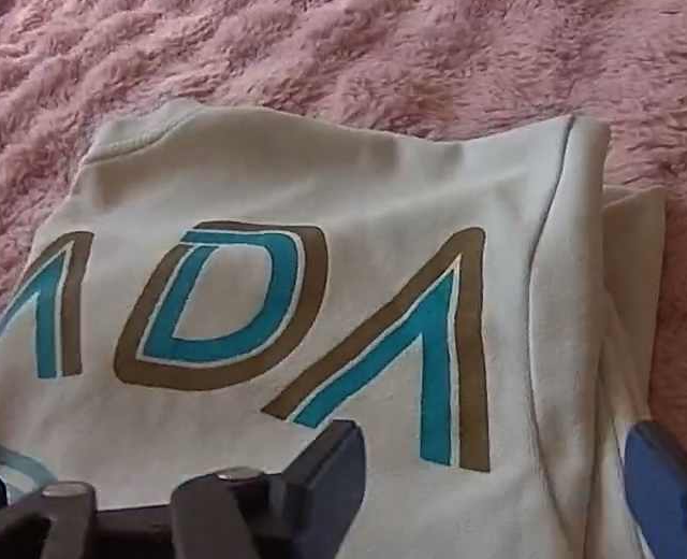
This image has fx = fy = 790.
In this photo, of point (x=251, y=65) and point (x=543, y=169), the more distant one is point (x=251, y=65).
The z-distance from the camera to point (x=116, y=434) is 23.9 cm.
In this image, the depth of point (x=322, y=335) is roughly 25.0 cm.
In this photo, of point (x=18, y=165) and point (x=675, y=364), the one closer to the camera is point (x=675, y=364).
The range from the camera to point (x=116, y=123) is 37.1 cm.
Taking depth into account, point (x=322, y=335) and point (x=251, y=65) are 25.2 cm apart.
